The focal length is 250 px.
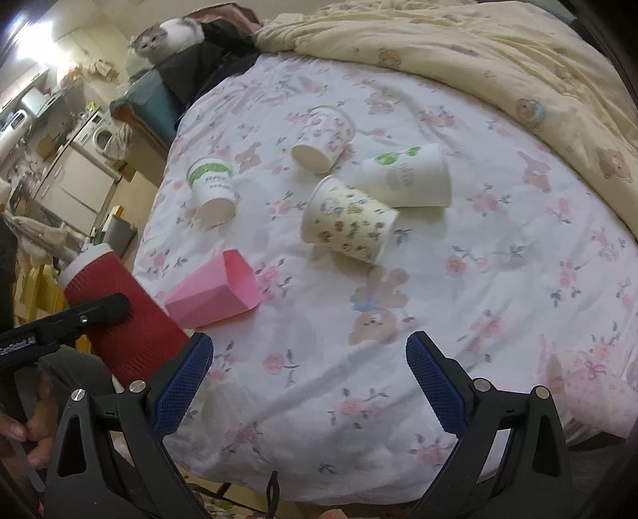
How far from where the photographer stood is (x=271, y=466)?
0.557 feet

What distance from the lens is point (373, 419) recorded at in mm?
160

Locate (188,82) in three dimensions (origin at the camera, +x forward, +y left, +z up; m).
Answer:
(0.535, 0.375, 0.569)

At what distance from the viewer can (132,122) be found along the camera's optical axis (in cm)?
40.7

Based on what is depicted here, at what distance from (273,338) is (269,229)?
13.0 cm

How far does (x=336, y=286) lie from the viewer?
23.4 centimetres

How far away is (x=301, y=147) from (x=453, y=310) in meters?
0.23

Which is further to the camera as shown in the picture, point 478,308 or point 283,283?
point 283,283

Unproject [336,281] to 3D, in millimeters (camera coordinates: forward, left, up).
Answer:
(236, -26, -15)

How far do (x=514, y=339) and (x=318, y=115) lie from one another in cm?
31.7

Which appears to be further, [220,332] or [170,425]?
[220,332]

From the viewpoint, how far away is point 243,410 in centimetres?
20.0

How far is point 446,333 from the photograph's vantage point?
17.7 centimetres

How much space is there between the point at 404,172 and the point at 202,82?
0.84 metres

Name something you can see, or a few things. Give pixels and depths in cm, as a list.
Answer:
- pink cup (211, 291): 21.1 cm

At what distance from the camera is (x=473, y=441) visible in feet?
0.14

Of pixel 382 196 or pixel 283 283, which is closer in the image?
pixel 382 196

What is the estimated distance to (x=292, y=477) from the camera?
0.16 m
